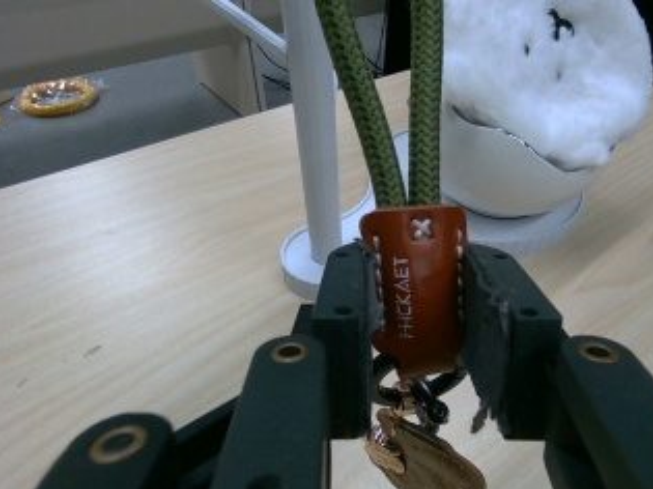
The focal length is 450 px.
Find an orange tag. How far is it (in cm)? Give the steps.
Position in the image: (415, 235)
Endpoints: (412, 208), (425, 373)
Size in the image = sqrt((425 - 412)^2 + (373 - 208)^2) = 166 px
True size ≈ 3.5 cm
Depth = focal length * true size / size in the image = 450 * 3.5 / 166 = 9.5 cm
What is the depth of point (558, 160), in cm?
25.8
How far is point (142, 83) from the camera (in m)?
2.05
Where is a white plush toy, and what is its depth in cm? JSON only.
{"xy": [546, 77], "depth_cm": 26.2}
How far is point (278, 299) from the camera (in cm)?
27.3
